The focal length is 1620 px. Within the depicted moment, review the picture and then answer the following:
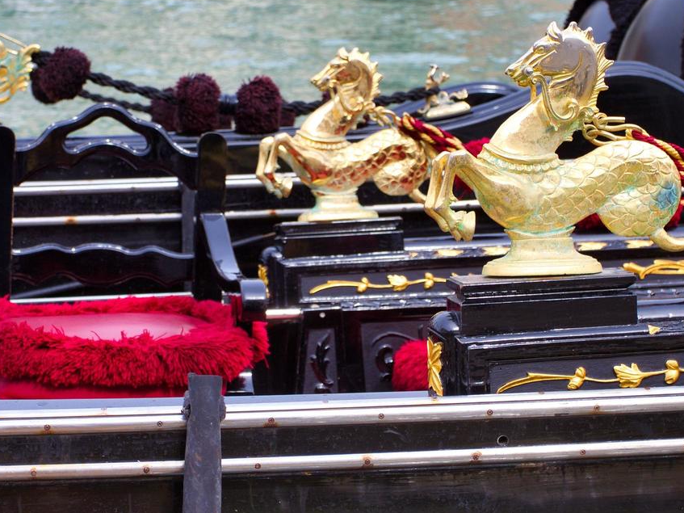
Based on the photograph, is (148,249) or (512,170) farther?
(148,249)

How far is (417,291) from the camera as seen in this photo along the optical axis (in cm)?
234

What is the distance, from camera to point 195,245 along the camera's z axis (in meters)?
2.27

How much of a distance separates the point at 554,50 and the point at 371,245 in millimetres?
700

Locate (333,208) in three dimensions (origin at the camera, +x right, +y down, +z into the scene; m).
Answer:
(-0.01, -0.07, 2.40)

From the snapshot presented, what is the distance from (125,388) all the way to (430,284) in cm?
55

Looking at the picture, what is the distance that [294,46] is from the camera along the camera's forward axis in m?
8.78

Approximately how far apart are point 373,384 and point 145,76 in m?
5.79

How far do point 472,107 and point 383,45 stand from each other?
5405 millimetres

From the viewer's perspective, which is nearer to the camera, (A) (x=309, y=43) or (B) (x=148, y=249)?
(B) (x=148, y=249)

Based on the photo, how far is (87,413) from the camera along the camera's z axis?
5.53ft

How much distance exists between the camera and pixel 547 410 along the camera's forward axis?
174cm

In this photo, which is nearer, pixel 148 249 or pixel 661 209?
pixel 661 209

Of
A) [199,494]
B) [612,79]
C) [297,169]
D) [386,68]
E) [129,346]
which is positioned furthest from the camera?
[386,68]

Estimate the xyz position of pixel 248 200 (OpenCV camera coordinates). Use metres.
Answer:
(-0.19, -0.11, 3.21)

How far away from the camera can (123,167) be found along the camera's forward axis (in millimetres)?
3362

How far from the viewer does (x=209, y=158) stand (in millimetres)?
2167

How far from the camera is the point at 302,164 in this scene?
7.76ft

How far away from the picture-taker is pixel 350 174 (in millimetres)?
2386

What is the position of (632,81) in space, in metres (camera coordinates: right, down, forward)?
(0.55, -0.33, 3.09)

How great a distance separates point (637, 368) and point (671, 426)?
71 mm

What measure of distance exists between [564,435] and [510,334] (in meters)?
0.12

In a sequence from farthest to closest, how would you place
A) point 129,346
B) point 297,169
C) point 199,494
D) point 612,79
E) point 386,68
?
point 386,68 > point 612,79 > point 297,169 > point 129,346 > point 199,494
